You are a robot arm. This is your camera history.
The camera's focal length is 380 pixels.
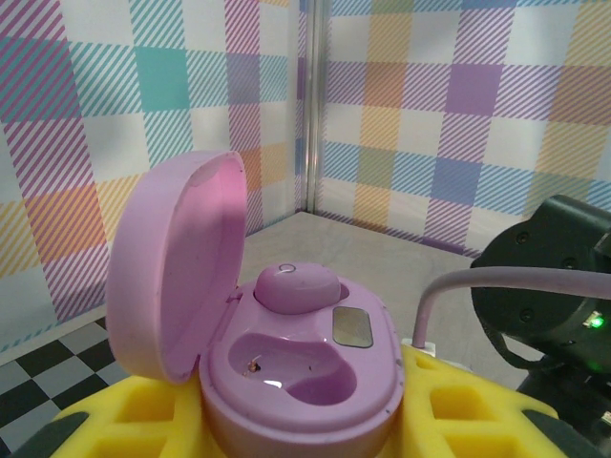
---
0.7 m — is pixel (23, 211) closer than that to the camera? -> yes
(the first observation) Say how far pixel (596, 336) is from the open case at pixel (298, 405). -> 0.151 m
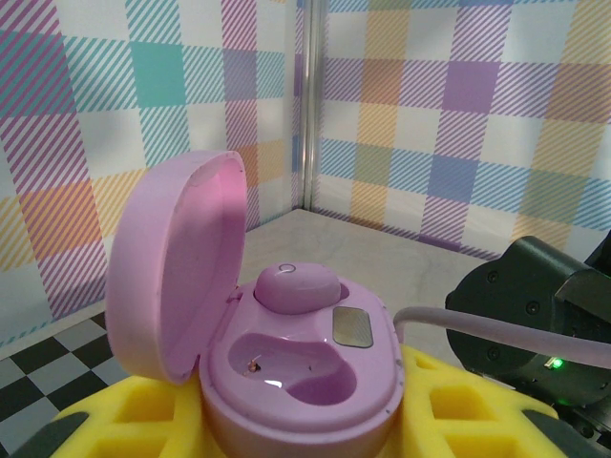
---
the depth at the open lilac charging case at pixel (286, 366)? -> 0.073 m
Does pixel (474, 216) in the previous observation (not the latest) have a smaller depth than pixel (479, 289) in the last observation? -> no
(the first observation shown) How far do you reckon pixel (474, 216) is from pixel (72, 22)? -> 0.735 m
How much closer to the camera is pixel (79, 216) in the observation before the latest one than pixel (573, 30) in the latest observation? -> 0.082 m
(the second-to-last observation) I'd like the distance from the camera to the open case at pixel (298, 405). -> 0.058 m
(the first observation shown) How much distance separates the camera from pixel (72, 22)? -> 0.443 m
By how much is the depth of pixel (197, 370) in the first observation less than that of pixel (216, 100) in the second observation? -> 0.589 m
